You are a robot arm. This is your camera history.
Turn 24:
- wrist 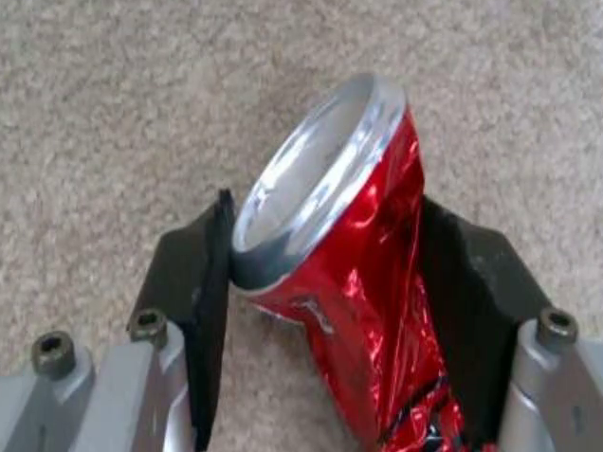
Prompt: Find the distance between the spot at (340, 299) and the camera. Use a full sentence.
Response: From the viewpoint of this photo, the spot at (340, 299) is 115 mm away.

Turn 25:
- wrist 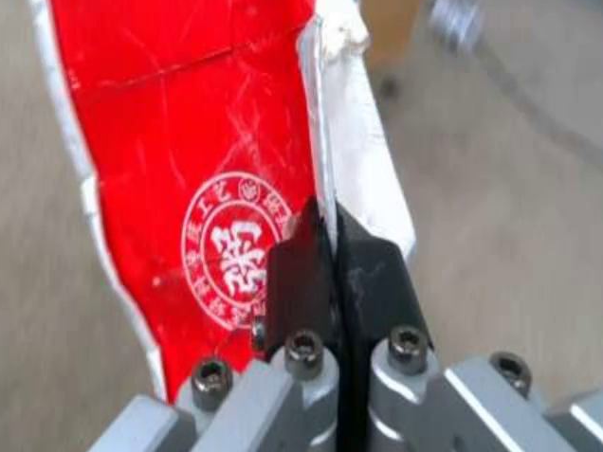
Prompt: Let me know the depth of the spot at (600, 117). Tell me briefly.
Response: The spot at (600, 117) sits 1532 mm from the camera.

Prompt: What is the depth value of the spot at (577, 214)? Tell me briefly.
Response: The depth of the spot at (577, 214) is 1097 mm.

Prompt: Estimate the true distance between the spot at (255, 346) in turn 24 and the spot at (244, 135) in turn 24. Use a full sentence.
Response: Measured in 3D, the distance from the spot at (255, 346) in turn 24 to the spot at (244, 135) in turn 24 is 51 mm.

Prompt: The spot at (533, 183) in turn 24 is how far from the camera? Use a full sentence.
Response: The camera's distance to the spot at (533, 183) in turn 24 comes out to 208 mm.

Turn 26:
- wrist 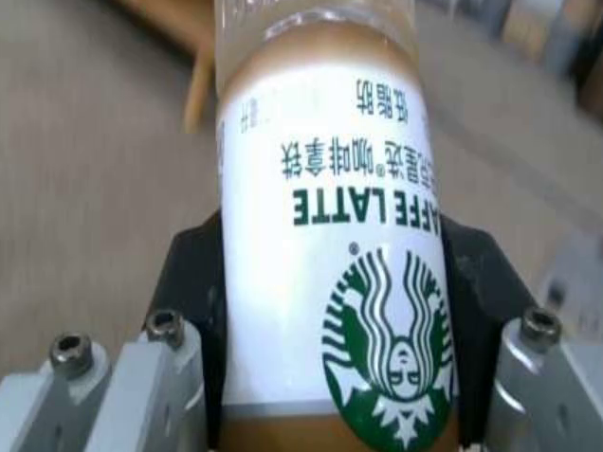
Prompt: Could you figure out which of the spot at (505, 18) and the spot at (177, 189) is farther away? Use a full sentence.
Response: Checking the spot at (505, 18) against the spot at (177, 189), the farther from the camera turns out to be the spot at (505, 18).

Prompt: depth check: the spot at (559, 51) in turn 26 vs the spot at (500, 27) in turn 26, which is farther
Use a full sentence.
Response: Between the spot at (559, 51) in turn 26 and the spot at (500, 27) in turn 26, the more distant from the lens is the spot at (500, 27) in turn 26.

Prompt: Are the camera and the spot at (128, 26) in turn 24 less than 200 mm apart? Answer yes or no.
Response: Yes

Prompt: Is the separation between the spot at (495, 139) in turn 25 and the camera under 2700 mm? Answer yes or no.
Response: Yes

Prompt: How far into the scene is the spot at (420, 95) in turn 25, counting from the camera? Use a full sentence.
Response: The camera depth at the spot at (420, 95) in turn 25 is 1301 mm.

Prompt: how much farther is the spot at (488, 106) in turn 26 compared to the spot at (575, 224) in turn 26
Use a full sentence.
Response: The depth gap between the spot at (575, 224) in turn 26 and the farther spot at (488, 106) in turn 26 is 635 mm.

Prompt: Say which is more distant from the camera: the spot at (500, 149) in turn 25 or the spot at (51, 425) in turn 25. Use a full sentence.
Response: Looking at the spot at (500, 149) in turn 25 and the spot at (51, 425) in turn 25, the one further back is the spot at (500, 149) in turn 25.

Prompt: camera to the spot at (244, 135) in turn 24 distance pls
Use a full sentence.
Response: By my estimate, the spot at (244, 135) in turn 24 is 149 mm from the camera.

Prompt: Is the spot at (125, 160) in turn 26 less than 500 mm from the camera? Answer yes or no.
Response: No

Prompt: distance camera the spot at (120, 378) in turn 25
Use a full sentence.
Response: The camera depth at the spot at (120, 378) in turn 25 is 565 mm.

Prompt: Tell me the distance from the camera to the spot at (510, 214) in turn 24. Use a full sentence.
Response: Relative to the camera, the spot at (510, 214) in turn 24 sits at a depth of 200 mm.

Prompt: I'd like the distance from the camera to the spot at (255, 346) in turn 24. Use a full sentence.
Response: The depth of the spot at (255, 346) in turn 24 is 138 mm.

